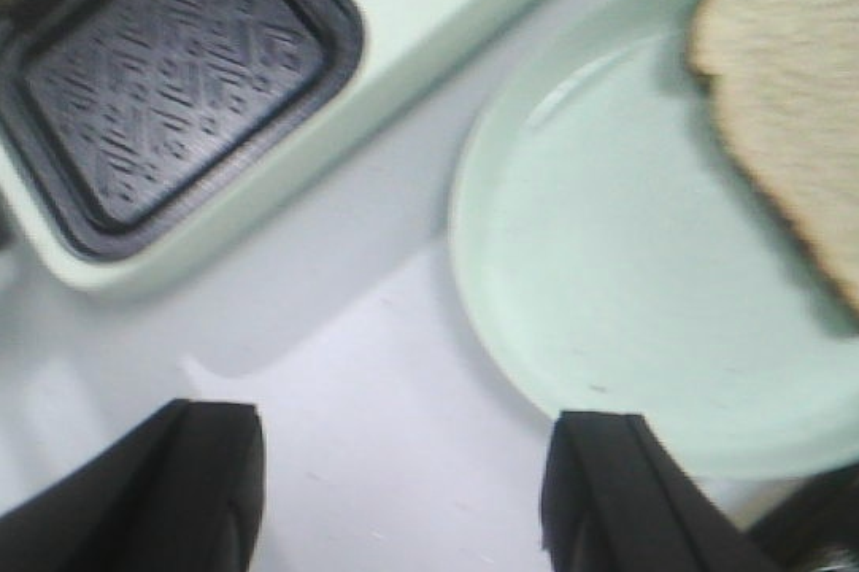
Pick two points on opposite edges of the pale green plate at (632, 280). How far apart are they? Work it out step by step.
Physical size ≈ 17.0 cm
Edge pixels: (539, 56), (778, 476)
Size in the image = √((778 - 539)² + (476 - 56)²) = 483 px
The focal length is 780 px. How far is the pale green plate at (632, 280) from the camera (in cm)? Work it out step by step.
Distance from the camera = focal length × physical size / size in the image = 780 × 17.0 / 483 = 27.5 cm
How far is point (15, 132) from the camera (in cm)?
30.7
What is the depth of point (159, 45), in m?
0.303
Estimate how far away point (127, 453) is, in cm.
9.4
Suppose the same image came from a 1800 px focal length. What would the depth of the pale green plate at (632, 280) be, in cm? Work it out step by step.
Distance from the camera = focal length × physical size / size in the image = 1800 × 17.0 / 483 = 63.4 cm
